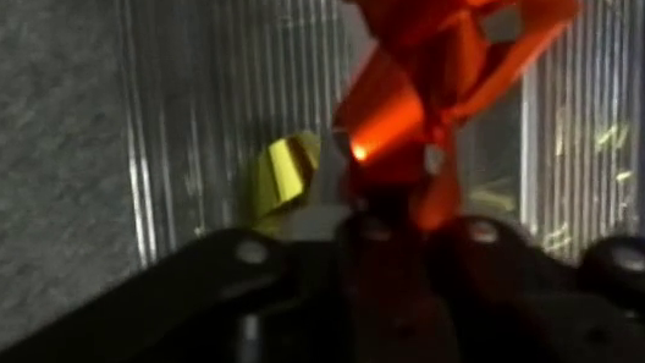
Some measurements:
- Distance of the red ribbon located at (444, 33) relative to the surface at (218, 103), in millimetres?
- approx. 85 mm
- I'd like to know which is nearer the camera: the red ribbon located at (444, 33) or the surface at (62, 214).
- the red ribbon located at (444, 33)
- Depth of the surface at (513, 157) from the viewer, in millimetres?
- approx. 231 mm
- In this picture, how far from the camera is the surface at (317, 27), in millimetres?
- approx. 217 mm
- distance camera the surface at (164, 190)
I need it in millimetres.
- approx. 203 mm
